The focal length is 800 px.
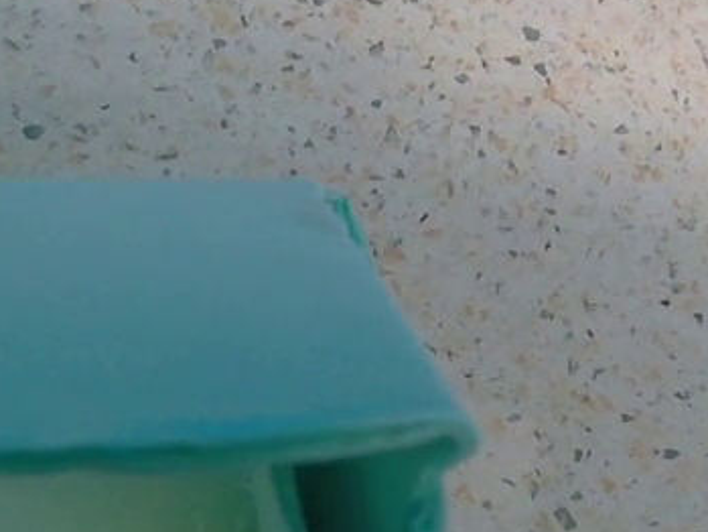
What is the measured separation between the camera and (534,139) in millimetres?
176

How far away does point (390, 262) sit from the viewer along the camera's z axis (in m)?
0.155

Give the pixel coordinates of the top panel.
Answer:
(21,313)

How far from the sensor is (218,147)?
152mm

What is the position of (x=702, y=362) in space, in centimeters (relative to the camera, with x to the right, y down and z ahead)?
(7.4, 2.1, 17.1)

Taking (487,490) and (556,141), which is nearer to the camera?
(487,490)

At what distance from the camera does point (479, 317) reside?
15.8cm

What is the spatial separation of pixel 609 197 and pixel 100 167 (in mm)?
107

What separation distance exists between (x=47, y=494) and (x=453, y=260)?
87 millimetres

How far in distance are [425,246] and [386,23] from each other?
0.050 metres

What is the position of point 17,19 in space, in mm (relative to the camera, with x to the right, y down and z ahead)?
(-63, -46, 148)

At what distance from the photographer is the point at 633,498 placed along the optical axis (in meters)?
0.156

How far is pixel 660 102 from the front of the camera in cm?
19.1

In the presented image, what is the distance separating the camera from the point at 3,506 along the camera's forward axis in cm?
11.8

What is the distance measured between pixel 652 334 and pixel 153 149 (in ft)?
0.355

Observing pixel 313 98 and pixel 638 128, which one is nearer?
pixel 313 98

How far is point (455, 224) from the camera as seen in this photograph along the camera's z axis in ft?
0.534
